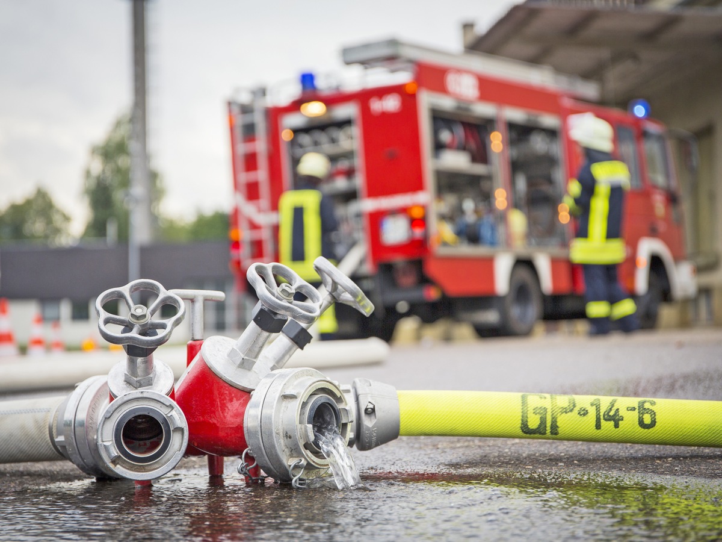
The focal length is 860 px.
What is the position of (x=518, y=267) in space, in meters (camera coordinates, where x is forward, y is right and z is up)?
(9.78, 1.80, 0.04)

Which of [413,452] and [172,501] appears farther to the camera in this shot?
[413,452]

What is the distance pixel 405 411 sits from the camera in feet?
8.53

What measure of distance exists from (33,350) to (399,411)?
10136mm

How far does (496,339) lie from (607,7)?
4.85m

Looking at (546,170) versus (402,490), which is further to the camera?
(546,170)

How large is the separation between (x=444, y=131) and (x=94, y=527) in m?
7.64

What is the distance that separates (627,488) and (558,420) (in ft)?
1.31

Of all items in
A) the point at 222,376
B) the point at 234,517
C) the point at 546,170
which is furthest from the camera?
the point at 546,170

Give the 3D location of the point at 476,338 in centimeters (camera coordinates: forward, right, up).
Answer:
(1198, 161, -94)

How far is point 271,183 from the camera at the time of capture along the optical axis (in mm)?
9375

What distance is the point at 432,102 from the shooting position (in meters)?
8.77

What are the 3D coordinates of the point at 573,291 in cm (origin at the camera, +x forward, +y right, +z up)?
(1039, 256, -25)

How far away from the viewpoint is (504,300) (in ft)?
30.6

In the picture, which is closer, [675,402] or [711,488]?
[711,488]

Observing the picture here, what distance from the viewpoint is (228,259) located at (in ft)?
93.9

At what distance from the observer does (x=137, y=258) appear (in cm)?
2644

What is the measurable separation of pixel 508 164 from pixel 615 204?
1.84 m

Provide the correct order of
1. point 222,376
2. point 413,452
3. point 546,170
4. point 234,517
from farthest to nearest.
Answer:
1. point 546,170
2. point 413,452
3. point 222,376
4. point 234,517

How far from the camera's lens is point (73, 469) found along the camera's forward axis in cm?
295

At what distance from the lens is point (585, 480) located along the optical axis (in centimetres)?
228

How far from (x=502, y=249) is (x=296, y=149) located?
2499 millimetres

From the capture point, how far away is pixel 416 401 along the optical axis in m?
2.62
